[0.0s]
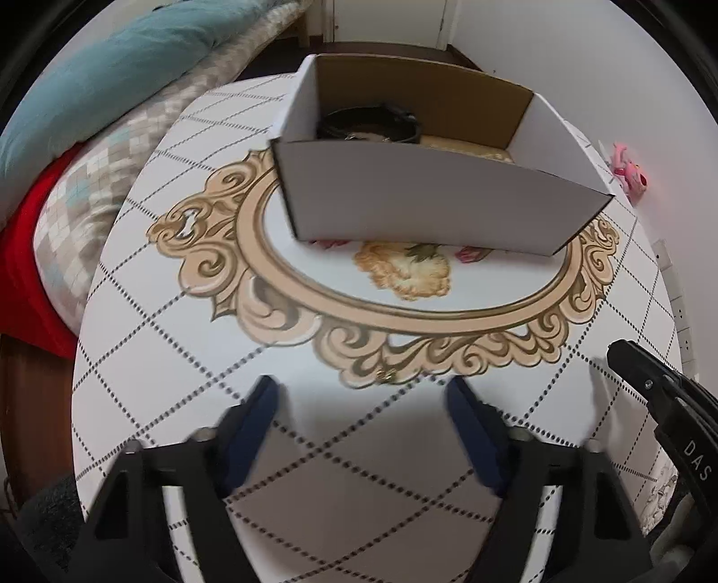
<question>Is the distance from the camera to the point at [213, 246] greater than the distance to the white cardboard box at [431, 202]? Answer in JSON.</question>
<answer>{"value": true}</answer>
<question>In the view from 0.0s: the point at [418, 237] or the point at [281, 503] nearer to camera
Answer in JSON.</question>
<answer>{"value": "point at [281, 503]"}</answer>
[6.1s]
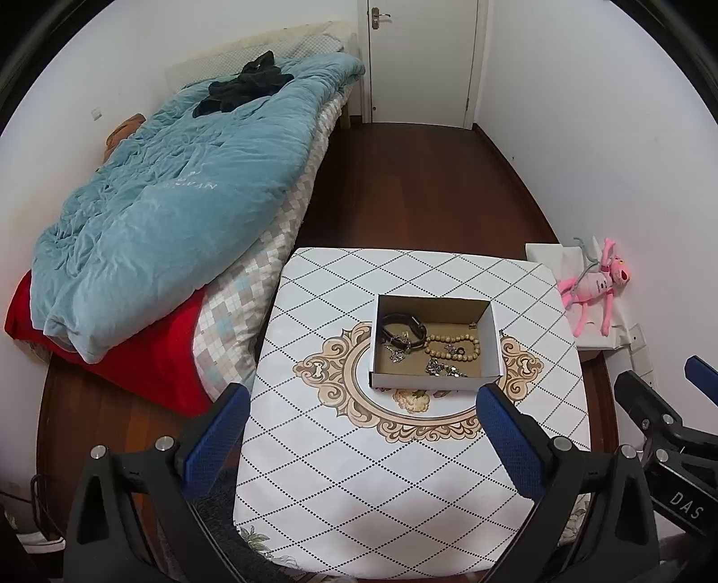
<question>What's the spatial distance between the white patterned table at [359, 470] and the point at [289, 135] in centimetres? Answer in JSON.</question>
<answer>{"value_cm": 74.5}</answer>
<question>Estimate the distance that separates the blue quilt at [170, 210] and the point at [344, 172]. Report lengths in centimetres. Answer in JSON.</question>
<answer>{"value_cm": 127.4}</answer>
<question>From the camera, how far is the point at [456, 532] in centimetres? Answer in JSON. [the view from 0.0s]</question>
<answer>{"value_cm": 10.0}</answer>
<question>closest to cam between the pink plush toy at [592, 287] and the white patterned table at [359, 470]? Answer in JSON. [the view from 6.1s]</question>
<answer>{"value": "white patterned table"}</answer>
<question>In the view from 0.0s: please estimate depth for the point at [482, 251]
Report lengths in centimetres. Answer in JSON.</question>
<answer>{"value_cm": 15.8}</answer>
